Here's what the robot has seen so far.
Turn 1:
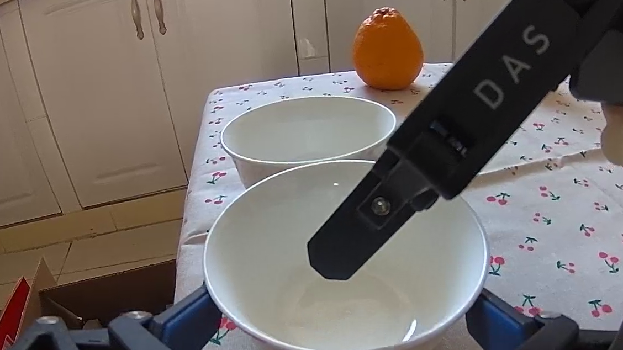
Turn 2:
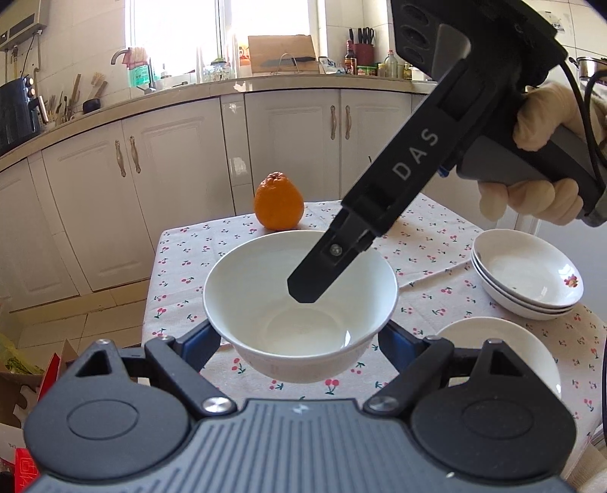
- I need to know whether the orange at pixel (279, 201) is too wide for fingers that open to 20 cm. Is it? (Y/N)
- N.
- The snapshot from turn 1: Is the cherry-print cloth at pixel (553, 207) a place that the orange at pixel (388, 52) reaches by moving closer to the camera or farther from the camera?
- Closer.
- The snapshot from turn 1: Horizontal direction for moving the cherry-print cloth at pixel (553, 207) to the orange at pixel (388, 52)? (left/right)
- Left.
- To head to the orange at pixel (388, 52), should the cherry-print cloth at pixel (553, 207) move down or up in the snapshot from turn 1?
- Up.
